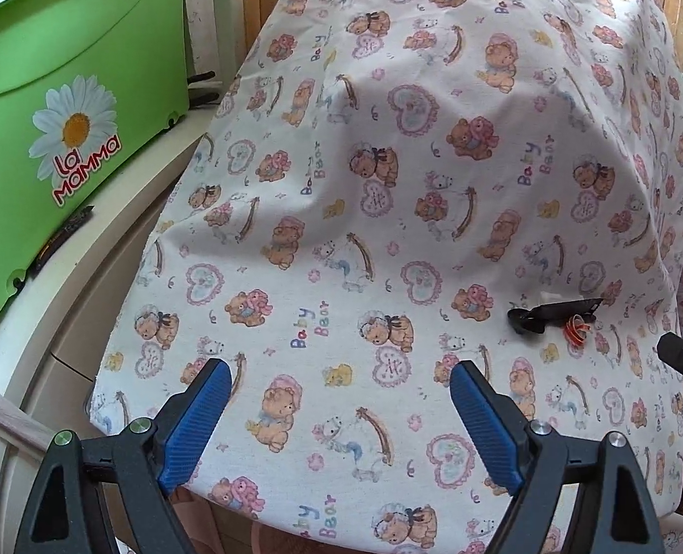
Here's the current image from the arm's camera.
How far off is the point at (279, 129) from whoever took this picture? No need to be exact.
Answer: ~24 centimeters
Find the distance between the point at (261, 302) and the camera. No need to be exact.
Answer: ~22 centimeters
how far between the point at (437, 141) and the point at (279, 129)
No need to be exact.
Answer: ~13 centimeters
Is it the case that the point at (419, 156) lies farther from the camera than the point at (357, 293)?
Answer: no
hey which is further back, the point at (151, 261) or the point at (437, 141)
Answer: the point at (151, 261)
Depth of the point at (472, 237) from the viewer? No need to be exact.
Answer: ~21 centimeters
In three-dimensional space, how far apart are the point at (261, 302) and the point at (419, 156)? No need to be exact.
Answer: ~15 centimeters
